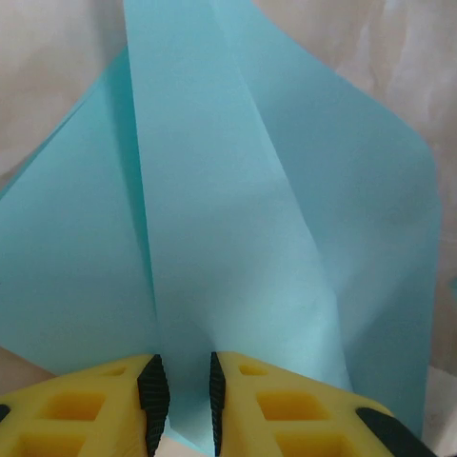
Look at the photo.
**Question:** How would you describe where the paper seen at (245, 119) is, relative to the fingers, on all three gripper axes (centimeters)? Round it. Tell me briefly.
**Answer:** Approximately 2 centimetres to the right, 6 centimetres up and 2 centimetres forward.

